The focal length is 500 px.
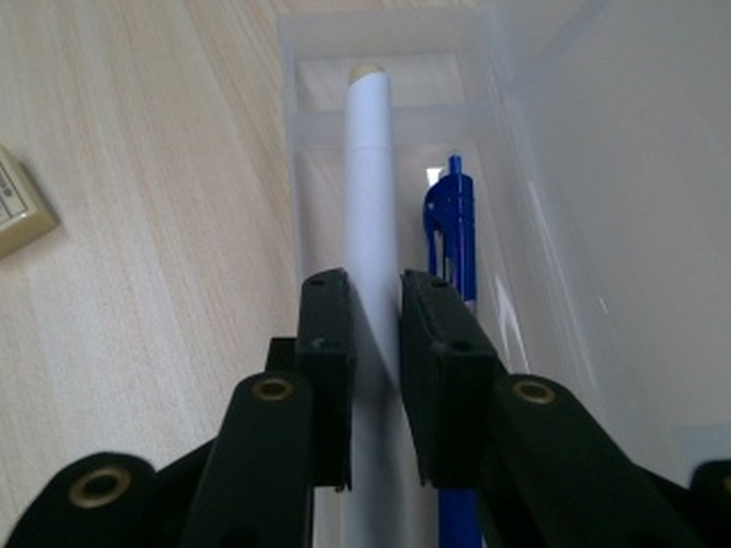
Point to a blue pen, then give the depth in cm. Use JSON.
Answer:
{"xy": [453, 218], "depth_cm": 15.9}

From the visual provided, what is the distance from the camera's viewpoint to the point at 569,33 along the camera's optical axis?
143 millimetres

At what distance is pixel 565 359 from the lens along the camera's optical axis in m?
0.16

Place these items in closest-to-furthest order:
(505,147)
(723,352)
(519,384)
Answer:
(519,384) < (723,352) < (505,147)

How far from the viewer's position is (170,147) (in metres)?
0.17

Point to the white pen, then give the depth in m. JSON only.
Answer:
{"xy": [368, 160], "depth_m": 0.098}

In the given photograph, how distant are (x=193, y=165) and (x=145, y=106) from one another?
0.03 m

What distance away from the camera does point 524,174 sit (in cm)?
16.8

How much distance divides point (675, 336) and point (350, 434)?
81mm

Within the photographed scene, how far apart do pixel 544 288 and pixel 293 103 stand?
10.4 cm

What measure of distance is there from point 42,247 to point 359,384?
0.417 feet

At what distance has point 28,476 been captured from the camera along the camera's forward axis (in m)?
0.13

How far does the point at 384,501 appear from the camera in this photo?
0.08m

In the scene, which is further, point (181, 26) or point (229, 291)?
point (181, 26)

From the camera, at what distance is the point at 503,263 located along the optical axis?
16.8 centimetres

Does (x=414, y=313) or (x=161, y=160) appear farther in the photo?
(x=161, y=160)

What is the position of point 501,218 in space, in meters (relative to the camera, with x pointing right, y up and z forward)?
(0.046, 0.019, 0.174)

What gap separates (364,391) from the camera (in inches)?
3.40

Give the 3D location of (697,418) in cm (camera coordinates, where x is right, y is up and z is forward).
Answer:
(7.0, -3.1, 11.1)
